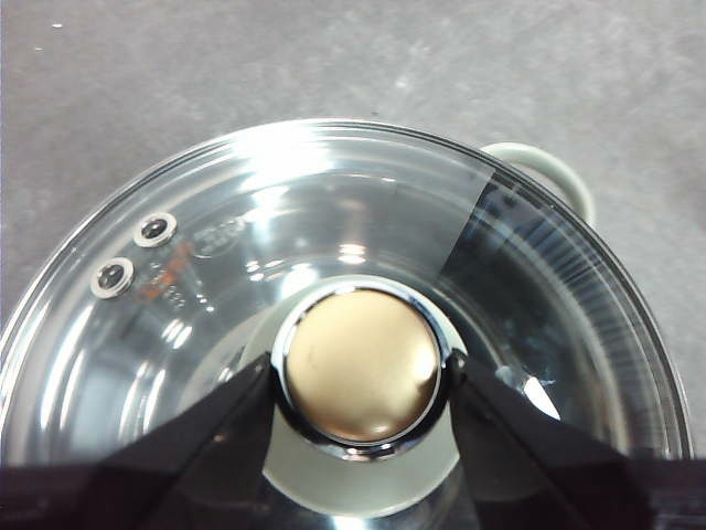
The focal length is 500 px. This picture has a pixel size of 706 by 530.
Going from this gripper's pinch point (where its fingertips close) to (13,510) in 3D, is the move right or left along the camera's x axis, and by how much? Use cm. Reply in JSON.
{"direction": "left", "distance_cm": 3.6}

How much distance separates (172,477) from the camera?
0.073 meters

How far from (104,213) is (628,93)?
426mm

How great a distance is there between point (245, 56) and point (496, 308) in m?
0.312

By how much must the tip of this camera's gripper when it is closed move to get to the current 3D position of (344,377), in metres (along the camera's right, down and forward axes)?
(-0.004, -0.001, -0.014)

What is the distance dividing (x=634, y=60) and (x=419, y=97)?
0.205 m

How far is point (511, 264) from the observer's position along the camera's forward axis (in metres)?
0.231

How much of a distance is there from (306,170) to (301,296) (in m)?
0.091

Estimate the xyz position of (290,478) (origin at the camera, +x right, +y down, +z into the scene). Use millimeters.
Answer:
(-19, 58, 137)

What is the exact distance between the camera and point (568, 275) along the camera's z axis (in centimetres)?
21.7

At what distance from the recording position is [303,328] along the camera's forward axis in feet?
0.406

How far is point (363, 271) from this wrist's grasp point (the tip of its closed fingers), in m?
0.121

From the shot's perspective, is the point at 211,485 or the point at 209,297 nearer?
the point at 211,485

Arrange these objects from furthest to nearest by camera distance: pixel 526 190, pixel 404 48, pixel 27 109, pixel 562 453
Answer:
1. pixel 404 48
2. pixel 27 109
3. pixel 526 190
4. pixel 562 453

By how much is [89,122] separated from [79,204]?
0.241 feet

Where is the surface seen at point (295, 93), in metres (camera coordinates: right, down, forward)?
(-0.054, -0.141, 0.411)

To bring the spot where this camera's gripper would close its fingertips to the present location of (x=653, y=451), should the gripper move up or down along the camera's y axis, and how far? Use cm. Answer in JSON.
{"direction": "down", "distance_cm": 4.1}

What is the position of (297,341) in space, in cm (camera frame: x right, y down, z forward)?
(-1.6, 1.9, 12.2)

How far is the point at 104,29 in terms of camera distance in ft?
1.399

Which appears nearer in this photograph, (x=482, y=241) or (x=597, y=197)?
(x=482, y=241)

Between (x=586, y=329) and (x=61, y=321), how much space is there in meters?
0.207

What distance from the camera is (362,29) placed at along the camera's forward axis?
17.59 inches

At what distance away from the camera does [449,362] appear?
0.400ft

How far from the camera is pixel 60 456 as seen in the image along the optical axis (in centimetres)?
17.8

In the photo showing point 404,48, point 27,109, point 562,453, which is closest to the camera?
point 562,453

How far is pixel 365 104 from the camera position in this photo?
41.1 cm
